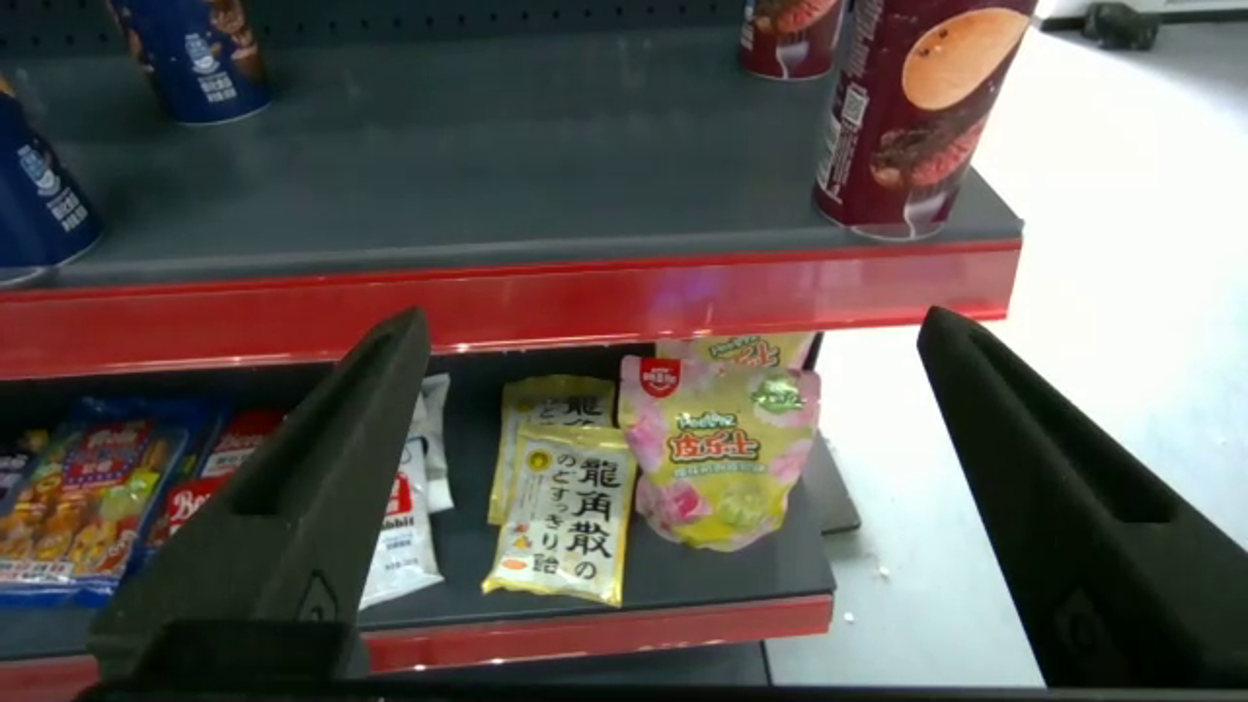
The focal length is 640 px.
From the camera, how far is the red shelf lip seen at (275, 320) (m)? That's 0.299 m.
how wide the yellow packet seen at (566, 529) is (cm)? I'd say 12.4 cm.
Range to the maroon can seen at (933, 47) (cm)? Depth: 25.0 cm.
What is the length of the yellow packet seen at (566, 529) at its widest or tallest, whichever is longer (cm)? About 18.4 cm, I think.
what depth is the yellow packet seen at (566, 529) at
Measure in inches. It's 25.8 in away.
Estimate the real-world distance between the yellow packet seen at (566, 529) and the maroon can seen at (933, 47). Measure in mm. That's roughly 536 mm.
